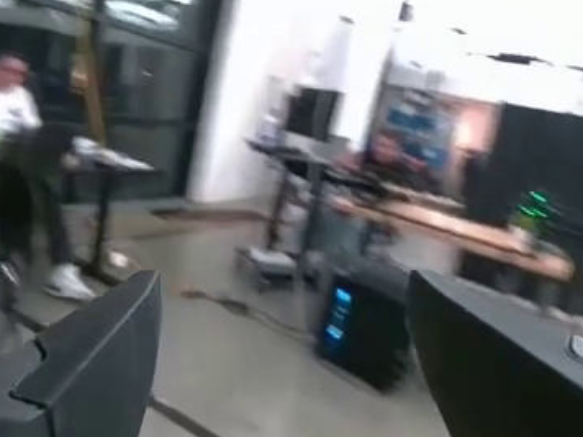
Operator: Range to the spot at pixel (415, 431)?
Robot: 250 centimetres
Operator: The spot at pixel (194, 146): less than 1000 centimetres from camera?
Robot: yes
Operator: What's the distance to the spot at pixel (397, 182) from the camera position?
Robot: 335 centimetres
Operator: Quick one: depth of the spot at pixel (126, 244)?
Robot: 398 centimetres
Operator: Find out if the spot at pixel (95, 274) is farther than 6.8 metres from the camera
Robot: no
